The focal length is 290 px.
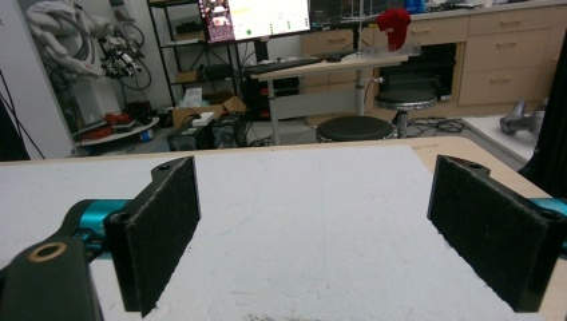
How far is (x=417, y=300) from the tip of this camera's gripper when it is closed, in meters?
0.13

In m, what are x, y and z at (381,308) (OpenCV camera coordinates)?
(0.061, 0.092, 0.179)

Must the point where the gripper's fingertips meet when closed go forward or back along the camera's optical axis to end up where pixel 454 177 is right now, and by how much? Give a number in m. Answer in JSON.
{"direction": "back", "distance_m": 0.021}

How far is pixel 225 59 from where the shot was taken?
3262mm

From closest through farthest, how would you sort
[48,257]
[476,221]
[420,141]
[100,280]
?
1. [48,257]
2. [476,221]
3. [100,280]
4. [420,141]

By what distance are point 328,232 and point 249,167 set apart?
0.17 meters

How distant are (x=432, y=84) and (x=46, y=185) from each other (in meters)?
2.81

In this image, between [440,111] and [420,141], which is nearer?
[420,141]

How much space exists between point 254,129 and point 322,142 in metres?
1.71

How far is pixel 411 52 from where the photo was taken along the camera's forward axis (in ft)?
4.85

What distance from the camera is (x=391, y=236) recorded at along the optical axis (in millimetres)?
238

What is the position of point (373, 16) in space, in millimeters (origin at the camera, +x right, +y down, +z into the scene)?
(500, -790, 1594)

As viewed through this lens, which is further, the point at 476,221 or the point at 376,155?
the point at 376,155

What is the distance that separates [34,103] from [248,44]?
76.06 inches

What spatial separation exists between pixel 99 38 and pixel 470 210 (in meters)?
3.38

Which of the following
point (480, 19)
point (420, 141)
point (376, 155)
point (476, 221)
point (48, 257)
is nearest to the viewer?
point (48, 257)

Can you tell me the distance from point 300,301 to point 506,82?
2.98m

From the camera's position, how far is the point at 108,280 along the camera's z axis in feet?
0.73

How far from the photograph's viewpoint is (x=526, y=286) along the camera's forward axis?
67 mm

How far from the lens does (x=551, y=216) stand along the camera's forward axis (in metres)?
0.06

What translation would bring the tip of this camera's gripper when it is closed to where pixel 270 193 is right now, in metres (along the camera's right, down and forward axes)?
(-0.023, 0.030, 0.211)

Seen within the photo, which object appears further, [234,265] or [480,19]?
[480,19]

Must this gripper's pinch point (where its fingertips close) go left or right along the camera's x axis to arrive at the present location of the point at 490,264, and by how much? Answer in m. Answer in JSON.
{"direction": "right", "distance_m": 0.047}

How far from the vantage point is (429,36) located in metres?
2.38

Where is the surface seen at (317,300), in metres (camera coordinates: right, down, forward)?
(0.022, 0.092, 0.189)

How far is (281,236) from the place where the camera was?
25.3 centimetres

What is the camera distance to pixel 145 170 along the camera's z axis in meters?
0.42
